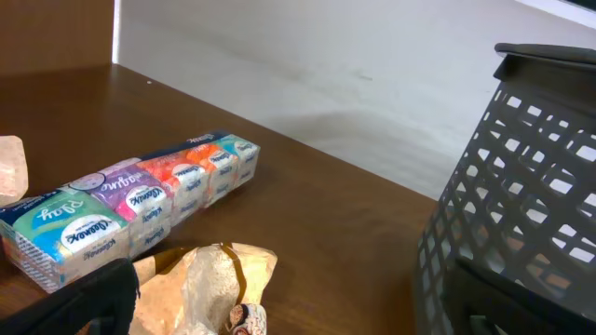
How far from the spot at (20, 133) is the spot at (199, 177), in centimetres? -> As the crow flies, the spot at (199, 177) to the spot at (20, 133) is 25.4 cm.
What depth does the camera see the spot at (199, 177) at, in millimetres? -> The z-distance from the camera to the spot at (199, 177) is 320 mm.
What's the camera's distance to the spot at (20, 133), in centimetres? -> The estimated depth of the spot at (20, 133) from the camera is 37.3 cm.
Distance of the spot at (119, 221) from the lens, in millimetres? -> The z-distance from the camera to the spot at (119, 221) is 238 mm.
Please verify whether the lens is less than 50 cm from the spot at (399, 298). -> yep
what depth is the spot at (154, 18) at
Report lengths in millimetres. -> The depth of the spot at (154, 18) is 613 mm.
